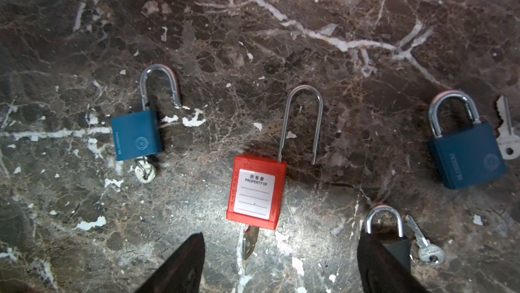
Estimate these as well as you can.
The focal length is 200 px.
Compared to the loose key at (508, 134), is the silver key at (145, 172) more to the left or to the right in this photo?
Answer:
Left.
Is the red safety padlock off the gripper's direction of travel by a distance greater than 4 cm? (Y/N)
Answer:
N.
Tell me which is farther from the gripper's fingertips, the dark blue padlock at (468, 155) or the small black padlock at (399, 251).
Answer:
The dark blue padlock.
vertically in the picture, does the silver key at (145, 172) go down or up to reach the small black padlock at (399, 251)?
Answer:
Down.
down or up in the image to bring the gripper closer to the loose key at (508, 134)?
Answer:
Up.
